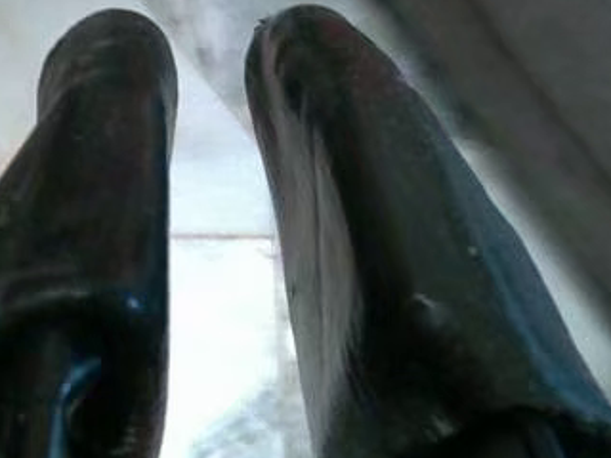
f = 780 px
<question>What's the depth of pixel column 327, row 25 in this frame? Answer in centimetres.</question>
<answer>8.5 cm</answer>
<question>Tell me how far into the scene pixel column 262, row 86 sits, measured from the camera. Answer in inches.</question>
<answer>3.8 in</answer>
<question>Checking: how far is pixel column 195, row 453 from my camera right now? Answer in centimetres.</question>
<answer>76.3 cm</answer>
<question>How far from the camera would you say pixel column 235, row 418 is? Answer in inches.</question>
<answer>31.1 in</answer>
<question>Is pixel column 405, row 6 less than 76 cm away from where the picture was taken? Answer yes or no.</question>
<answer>No</answer>
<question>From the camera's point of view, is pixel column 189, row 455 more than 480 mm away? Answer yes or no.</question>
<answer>Yes</answer>
